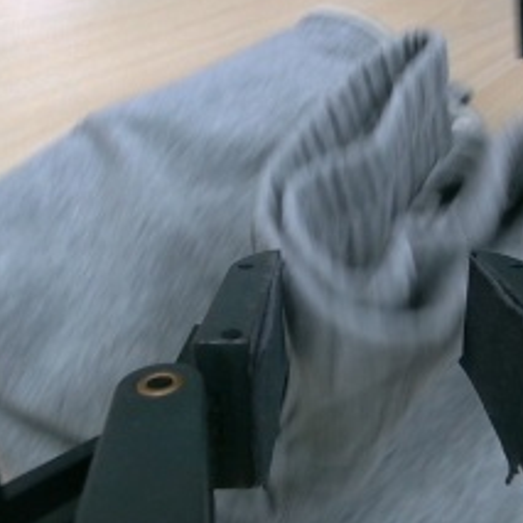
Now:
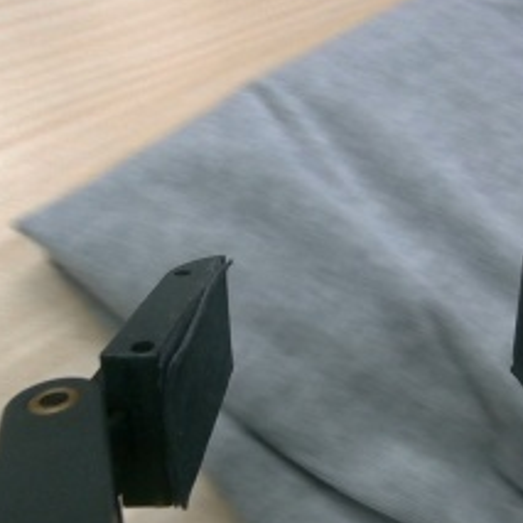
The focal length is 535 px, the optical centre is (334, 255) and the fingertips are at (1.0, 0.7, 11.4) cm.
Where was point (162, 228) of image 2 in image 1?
out of view
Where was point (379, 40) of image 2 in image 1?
[220, 83]
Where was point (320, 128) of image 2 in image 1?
[158, 167]
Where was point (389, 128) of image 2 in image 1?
[228, 164]
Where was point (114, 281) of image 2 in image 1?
out of view
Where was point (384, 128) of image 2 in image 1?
[223, 164]
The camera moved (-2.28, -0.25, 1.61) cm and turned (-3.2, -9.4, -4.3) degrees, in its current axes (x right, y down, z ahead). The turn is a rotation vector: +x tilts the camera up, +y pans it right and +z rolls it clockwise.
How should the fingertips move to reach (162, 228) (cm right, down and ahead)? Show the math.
In image 1: out of view, so can't triangulate
Depth by eye ≈ 15.5 cm
Right of the camera = (x - centre x) * depth / focal length = (162 - 334) * 15.5 / 535 = -5.0 cm
Down from the camera = (y - centre y) * depth / focal length = (228 - 255) * 15.5 / 535 = -0.8 cm
From the fingertips = (right, down, depth) - fingertips = (-5.0, -0.8, 15.5) - (1.0, 0.7, 11.4) = (-6.0, -1.5, 4.1) cm
Between the fingers? no
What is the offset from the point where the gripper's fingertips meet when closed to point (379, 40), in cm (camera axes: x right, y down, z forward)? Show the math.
In image 1: (220, 83)
Lens distortion: small
Corrected for the turn = (220, 83) rotated by (3.2, 9.4, 4.3) degrees = (322, 48)
Parallax in x = 322 - 379 = -57 px
Pixels from centre = 322 - 334 = -12 px
Depth = (focal length * move right - pixels from centre * move ahead) / parallax = (535 * (-2.28) - (-12) * 1.61) / (-57) = (-1219.8 - (-19.32)) / (-57) = -1200.48 / (-57) = 21.1 cm
Right of the camera = (x - centre x) * depth / focal length = (379 - 334) * 21.1 / 535 = 1.8 cm
Down from the camera = (y - centre y) * depth / focal length = (40 - 255) * 21.1 / 535 = -8.5 cm
From the fingertips = (right, down, depth) - fingertips = (1.8, -8.5, 21.1) - (1.0, 0.7, 11.4) = (0.8, -9.2, 9.7) cm
Between the fingers? no
